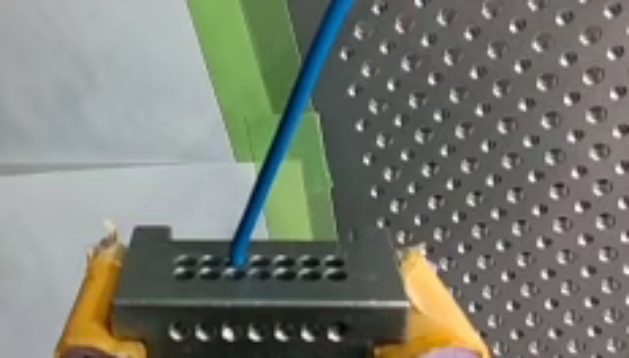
> If I'm looking through this camera, how far away is point (31, 117)? Tell me briefly.
The scene depth at point (31, 117) is 46.2 cm.
> camera to the perforated table at (619, 88) distance pls
Answer in a sentence.
From the lens, the perforated table at (619, 88) is about 39.7 cm away.
> Could you work out the distance between the perforated table at (619, 88) and point (31, 117)? Answer in a sentence.
Measured in 3D, the distance from the perforated table at (619, 88) to point (31, 117) is 31.4 cm.
> Compare point (456, 66) with point (55, 139): which one is closer to the camera? Answer in a sentence.
Of the two, point (456, 66) and point (55, 139), the one nearest the camera is point (456, 66).
> For this image, determine the depth of point (429, 199). Tell me briefly.
The image puts point (429, 199) at a depth of 44.0 cm.
